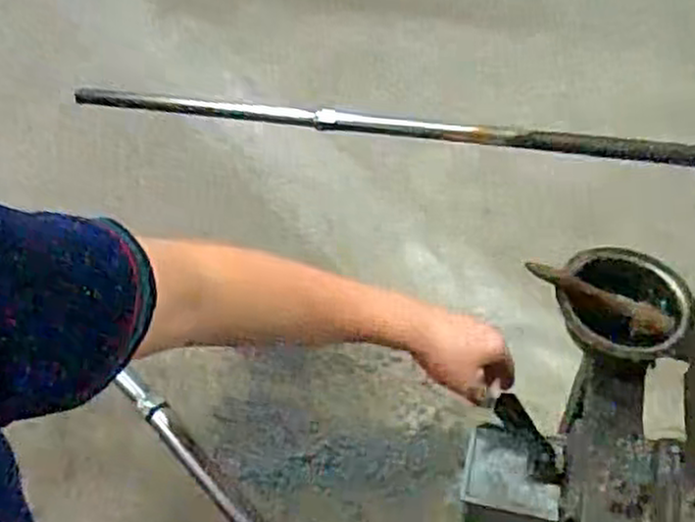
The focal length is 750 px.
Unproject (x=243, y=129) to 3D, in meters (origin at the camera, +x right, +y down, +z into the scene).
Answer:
(-0.260, -0.332, 1.899)

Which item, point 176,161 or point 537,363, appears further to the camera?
point 176,161

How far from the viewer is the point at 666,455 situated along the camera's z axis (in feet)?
2.08

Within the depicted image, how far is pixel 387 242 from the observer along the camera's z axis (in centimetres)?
185.2

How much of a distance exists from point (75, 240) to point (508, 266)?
1404 millimetres

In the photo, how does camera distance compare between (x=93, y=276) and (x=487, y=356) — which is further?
(x=487, y=356)

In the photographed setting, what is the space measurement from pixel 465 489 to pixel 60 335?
45.6 centimetres

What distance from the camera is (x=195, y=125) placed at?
191.4 cm

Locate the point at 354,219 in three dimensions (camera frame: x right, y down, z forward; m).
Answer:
(0.018, -0.105, 1.880)

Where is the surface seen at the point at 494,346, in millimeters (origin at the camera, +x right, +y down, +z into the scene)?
(120, 70, 607)

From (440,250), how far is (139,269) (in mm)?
1446

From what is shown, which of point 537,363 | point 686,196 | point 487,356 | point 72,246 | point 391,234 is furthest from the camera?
point 391,234

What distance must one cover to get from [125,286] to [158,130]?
1.67m

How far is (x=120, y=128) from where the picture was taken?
6.333 feet

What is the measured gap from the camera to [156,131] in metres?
1.97

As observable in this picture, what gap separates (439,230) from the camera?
179.4 cm

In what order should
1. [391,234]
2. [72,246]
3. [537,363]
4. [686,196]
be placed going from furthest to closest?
[391,234] > [537,363] > [686,196] > [72,246]

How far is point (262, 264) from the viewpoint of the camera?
0.53 metres

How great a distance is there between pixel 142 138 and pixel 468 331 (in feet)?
5.10

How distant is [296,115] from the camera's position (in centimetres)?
71.1

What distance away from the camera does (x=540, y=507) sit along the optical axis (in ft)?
2.24

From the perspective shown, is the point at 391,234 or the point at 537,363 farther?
the point at 391,234

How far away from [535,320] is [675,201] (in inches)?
15.36
